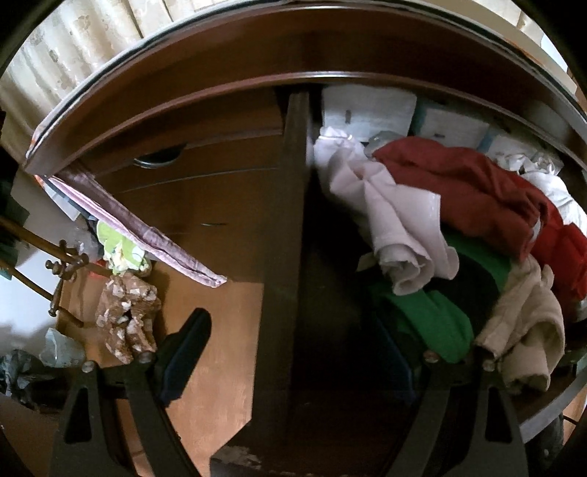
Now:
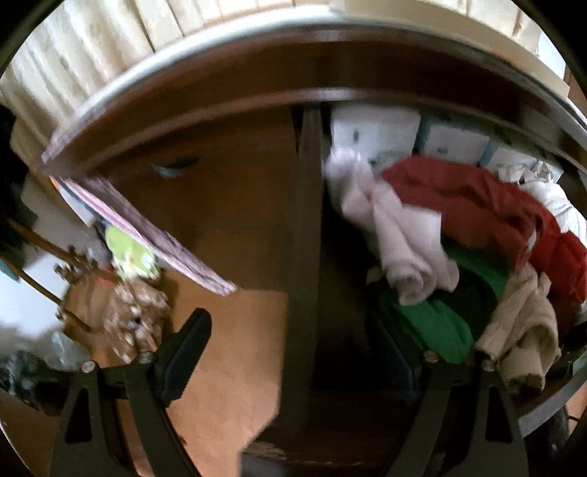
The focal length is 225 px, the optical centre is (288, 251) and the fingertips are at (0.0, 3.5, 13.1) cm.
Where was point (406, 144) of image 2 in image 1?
[401, 127]
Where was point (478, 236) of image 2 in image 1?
[479, 222]
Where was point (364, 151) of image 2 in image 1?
[356, 132]
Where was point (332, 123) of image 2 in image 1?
[323, 104]
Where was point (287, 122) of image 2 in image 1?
[273, 106]
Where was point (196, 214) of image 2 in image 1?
[183, 207]
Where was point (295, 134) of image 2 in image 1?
[281, 118]
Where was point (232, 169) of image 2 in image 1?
[218, 159]
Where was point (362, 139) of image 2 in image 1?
[354, 121]
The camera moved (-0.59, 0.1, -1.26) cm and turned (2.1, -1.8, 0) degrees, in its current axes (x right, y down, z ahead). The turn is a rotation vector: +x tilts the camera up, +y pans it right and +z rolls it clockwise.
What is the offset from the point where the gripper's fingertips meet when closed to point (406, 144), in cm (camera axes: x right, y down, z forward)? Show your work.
Match in image 1: (401, 127)
Lens distortion: too large to triangulate
Estimated depth ≈ 18.6 cm
Right of the camera ≈ 11.9 cm
Down from the camera ≈ -10.7 cm
From the fingertips = (right, down, depth) − fingertips = (11.9, -10.7, 18.6) − (0.0, 3.5, 13.1) = (11.9, -14.2, 5.5) cm
Between the fingers? no
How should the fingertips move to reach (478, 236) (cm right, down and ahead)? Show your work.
Match in image 1: (479, 222)
Lens distortion: too large to triangulate
Estimated depth ≈ 10.9 cm
Right of the camera ≈ 12.6 cm
Down from the camera ≈ -1.0 cm
From the fingertips = (right, down, depth) − fingertips = (12.6, -1.0, 10.9) − (0.0, 3.5, 13.1) = (12.6, -4.5, -2.2) cm
Between the fingers? no
